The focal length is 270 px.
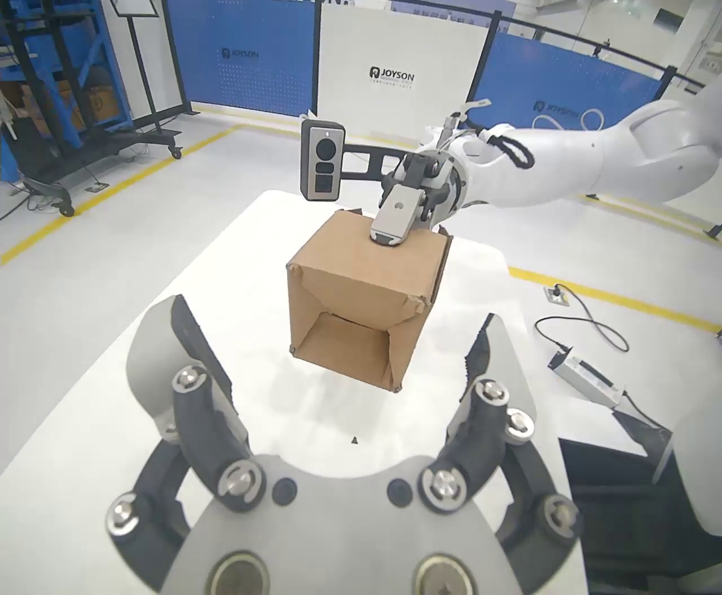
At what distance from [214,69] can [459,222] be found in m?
2.845

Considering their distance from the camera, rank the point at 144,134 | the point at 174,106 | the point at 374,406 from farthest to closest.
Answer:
the point at 174,106 → the point at 144,134 → the point at 374,406

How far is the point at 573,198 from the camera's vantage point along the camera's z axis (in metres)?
2.441

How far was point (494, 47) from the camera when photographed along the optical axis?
1946 millimetres

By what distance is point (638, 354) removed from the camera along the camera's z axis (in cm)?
123.0

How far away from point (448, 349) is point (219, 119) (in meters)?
3.547

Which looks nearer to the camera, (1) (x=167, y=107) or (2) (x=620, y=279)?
(2) (x=620, y=279)

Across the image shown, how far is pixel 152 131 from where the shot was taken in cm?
229.1

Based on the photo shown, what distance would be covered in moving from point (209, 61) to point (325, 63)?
1203 millimetres

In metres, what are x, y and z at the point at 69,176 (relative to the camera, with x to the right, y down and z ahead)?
(-1.958, -0.897, 1.762)

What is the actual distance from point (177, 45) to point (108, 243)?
2520 mm

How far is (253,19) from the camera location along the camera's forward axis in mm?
2184

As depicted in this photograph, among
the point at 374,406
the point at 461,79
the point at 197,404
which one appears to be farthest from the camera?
the point at 461,79

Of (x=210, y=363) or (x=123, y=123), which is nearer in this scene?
(x=210, y=363)

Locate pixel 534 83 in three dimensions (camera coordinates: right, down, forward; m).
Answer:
(1.533, -1.774, 2.023)

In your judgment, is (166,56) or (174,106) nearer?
(166,56)

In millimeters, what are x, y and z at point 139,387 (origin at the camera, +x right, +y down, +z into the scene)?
(-59, 25, 75)

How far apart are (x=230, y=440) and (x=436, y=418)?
0.324 metres

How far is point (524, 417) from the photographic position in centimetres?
7.7

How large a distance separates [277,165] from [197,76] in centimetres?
161.6

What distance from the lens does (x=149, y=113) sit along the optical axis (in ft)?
7.983

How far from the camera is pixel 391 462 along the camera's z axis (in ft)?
0.961

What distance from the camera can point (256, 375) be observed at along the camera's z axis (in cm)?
34.0
